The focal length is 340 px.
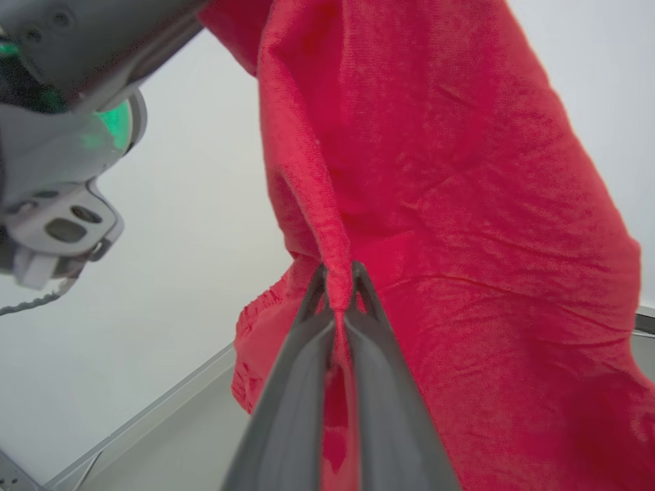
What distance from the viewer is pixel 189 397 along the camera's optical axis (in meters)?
0.785

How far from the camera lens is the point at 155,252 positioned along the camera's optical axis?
0.664 metres

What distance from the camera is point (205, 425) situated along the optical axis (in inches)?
29.13

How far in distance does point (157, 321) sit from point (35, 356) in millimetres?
205

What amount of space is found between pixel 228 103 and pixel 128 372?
60.1 cm

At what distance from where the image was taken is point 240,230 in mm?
785

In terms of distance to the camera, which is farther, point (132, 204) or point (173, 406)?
point (173, 406)

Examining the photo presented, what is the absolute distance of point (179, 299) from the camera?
2.342 feet

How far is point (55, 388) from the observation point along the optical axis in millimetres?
593

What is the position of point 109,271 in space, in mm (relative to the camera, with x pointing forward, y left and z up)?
(620, 406, -48)

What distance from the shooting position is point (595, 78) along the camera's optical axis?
1.851 feet

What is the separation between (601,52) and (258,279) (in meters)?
0.820

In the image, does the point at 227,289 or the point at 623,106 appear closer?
the point at 623,106

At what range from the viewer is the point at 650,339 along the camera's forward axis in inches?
26.69

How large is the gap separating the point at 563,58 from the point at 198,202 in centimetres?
74.7

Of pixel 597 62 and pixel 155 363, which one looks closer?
pixel 597 62

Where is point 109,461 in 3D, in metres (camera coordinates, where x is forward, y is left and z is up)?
(0.691, 0.461, -0.458)

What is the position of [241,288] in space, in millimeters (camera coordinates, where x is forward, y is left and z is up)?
(815, 208, -104)

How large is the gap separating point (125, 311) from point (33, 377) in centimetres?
17.4

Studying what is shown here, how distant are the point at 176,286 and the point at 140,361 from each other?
177 mm

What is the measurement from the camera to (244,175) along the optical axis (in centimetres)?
76.6
